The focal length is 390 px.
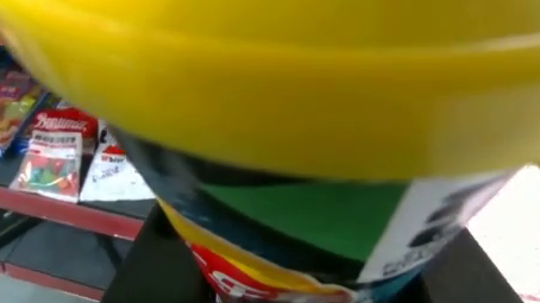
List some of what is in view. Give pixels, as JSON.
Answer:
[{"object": "chip can", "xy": [331, 219]}, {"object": "yellow lid", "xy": [294, 40]}]

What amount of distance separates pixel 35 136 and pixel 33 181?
8.3 cm

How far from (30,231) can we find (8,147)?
448mm

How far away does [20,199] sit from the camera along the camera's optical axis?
2.178ft

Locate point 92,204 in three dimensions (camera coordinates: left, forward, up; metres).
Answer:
(0.298, 0.643, -0.089)

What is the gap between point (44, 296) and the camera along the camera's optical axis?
106.2 cm

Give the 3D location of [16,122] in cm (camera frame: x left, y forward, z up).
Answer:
(47.2, 70.2, 5.3)

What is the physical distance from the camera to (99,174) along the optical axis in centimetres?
64.7

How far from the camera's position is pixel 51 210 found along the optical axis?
2.177 ft

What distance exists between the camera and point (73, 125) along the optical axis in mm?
675

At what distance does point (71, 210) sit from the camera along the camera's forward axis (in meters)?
0.652

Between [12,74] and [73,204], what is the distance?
0.330m

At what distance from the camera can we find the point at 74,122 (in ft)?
2.226

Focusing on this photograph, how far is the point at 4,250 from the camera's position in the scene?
1.013 meters
